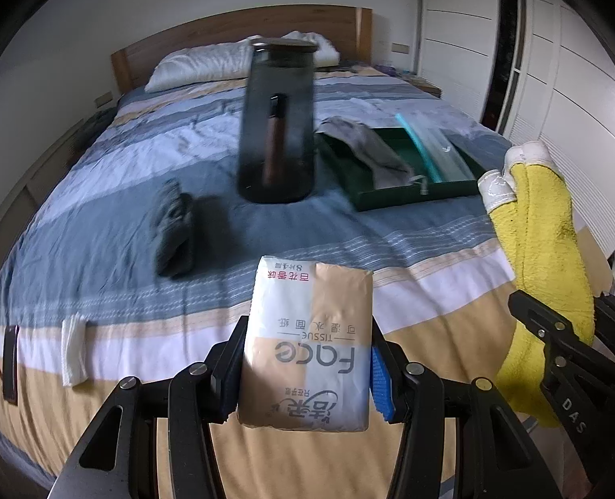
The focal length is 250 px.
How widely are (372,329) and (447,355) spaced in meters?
0.182

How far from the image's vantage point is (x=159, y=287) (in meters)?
0.269

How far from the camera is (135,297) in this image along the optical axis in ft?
0.848

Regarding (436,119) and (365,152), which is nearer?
(365,152)

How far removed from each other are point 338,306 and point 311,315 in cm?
1.1

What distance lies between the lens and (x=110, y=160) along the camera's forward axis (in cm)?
56.4

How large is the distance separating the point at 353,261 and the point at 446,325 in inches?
5.22

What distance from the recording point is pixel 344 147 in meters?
0.452

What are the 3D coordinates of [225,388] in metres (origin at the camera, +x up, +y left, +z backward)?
(-0.044, 0.026, -0.066)

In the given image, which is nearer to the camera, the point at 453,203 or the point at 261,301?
the point at 261,301

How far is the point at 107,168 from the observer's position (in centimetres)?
53.0

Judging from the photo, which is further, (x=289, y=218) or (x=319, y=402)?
(x=289, y=218)

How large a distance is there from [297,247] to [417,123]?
0.425m

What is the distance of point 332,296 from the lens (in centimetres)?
9.5

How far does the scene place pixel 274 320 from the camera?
0.290 feet

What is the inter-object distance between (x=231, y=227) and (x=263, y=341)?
0.268m

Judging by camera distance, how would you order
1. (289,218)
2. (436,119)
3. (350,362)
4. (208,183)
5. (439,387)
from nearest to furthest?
(439,387) < (350,362) < (289,218) < (208,183) < (436,119)

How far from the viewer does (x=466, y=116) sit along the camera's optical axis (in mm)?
669

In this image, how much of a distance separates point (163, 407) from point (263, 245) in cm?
25.7

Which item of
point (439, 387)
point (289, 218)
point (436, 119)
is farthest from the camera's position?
point (436, 119)

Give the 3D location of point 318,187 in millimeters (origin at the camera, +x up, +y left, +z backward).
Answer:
(97, -18, -383)

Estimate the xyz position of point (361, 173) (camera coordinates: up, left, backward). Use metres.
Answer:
(0.130, -0.093, -0.406)

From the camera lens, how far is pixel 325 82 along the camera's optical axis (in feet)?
2.990
